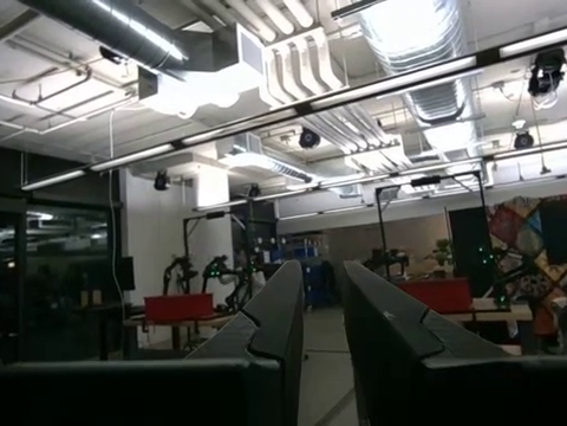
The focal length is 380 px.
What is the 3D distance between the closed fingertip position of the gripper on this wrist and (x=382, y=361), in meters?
0.035

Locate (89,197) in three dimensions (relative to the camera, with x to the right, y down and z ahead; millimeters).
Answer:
(-2609, -215, 5232)

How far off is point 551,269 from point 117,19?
10.386 feet

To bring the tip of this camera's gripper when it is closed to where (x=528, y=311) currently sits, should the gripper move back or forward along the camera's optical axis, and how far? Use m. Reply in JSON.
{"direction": "forward", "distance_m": 2.224}

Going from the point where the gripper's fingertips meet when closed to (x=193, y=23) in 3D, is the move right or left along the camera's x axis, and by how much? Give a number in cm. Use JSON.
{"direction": "left", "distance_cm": 66.5}

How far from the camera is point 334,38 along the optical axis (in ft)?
9.976

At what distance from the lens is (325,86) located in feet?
10.142

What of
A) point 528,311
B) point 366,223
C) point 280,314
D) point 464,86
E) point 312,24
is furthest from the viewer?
point 366,223

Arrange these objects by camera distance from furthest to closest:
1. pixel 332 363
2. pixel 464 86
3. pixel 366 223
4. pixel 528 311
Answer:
pixel 366 223 > pixel 332 363 > pixel 464 86 > pixel 528 311

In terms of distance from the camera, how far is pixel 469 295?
96.93 inches

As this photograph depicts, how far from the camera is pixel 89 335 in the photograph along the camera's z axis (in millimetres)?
4928

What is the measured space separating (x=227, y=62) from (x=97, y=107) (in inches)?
74.86

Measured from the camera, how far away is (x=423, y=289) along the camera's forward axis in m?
2.525

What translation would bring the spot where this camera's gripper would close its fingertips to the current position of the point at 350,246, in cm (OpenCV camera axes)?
(95.0, 46.6, 544.7)

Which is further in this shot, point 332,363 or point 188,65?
point 332,363

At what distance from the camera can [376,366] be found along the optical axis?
0.262 ft

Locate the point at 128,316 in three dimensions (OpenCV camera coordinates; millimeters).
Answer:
(-1614, 1074, 4051)

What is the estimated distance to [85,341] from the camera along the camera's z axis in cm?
491.7

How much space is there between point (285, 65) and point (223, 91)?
21.04 inches

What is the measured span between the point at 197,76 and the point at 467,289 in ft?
7.684

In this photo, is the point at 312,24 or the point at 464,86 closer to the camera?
the point at 312,24

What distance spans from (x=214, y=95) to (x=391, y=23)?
4.588 feet

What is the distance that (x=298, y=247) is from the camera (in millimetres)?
5709

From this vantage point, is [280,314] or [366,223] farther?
[366,223]

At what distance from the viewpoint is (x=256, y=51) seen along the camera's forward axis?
281.7 centimetres

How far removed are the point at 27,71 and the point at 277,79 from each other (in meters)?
2.163

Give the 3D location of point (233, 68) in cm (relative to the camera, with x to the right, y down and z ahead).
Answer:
(-34.7, -100.3, 267.2)
